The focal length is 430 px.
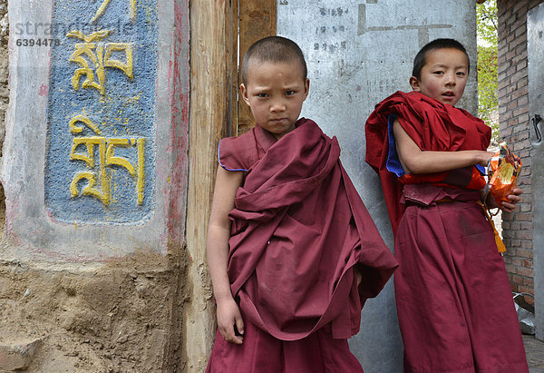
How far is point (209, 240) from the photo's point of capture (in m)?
1.31

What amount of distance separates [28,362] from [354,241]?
48.6 inches

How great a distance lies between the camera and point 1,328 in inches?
61.7

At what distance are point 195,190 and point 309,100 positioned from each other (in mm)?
762

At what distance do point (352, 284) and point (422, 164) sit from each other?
0.56 metres

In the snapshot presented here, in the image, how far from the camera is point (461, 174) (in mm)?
1551

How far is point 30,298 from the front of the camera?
1.60 meters

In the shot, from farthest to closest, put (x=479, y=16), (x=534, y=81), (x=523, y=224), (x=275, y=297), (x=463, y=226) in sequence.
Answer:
(x=479, y=16), (x=523, y=224), (x=534, y=81), (x=463, y=226), (x=275, y=297)

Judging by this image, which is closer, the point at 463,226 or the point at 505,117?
the point at 463,226

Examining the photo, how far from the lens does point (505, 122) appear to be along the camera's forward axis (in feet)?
15.2

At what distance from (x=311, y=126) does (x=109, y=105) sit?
820 mm

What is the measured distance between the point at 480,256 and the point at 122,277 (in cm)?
131

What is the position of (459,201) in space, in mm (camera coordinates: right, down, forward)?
(697, 57, 1601)

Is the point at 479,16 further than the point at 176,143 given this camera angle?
Yes

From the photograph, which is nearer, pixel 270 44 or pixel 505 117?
pixel 270 44

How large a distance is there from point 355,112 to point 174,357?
1.34 m

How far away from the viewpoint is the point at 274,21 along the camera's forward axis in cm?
221

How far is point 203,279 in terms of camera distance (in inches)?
65.2

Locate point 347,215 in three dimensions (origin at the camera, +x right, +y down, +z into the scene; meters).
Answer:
(0.23, 0.09, 1.28)

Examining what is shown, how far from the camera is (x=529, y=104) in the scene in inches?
138

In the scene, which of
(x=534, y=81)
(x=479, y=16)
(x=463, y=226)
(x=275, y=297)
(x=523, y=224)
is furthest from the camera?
(x=479, y=16)

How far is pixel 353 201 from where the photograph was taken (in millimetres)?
1297

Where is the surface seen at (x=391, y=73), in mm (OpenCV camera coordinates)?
(570, -538, 2059)
